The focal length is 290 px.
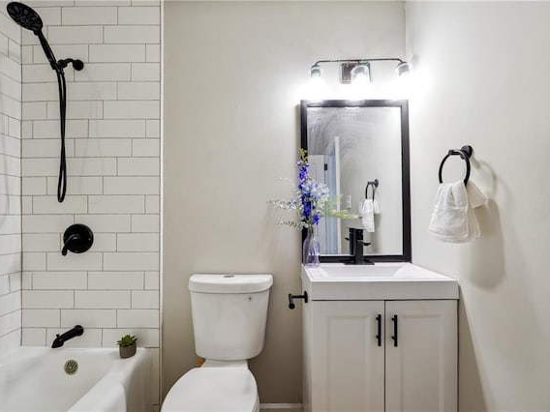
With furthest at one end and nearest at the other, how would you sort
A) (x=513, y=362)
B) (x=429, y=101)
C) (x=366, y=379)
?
1. (x=429, y=101)
2. (x=366, y=379)
3. (x=513, y=362)

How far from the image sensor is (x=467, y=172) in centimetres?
108

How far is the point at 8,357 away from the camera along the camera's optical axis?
4.79 ft

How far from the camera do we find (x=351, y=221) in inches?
66.0

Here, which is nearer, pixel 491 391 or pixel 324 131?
pixel 491 391

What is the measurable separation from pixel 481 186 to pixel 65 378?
6.96ft

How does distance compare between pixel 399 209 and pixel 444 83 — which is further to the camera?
pixel 399 209

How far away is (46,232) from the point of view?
1.58 m

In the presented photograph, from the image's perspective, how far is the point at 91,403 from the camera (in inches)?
42.0

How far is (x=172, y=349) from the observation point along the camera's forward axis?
1.68m

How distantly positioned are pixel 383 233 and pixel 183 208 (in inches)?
46.4

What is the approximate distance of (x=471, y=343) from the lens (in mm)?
1146

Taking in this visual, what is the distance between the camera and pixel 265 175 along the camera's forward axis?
1.70 metres

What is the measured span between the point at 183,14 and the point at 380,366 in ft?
6.90

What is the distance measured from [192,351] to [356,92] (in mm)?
1792

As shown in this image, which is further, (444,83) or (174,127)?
(174,127)

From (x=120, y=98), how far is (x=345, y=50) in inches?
51.9

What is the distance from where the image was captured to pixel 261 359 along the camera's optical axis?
1.68m

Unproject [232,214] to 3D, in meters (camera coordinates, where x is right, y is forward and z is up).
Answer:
(-0.25, 1.69, -0.05)

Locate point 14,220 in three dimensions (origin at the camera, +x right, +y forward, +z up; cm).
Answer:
(-139, 153, -8)

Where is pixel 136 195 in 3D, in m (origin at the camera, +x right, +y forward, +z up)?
(-0.77, 1.61, 0.06)

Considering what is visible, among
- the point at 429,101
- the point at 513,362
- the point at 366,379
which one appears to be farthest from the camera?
the point at 429,101

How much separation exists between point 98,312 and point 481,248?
73.6 inches
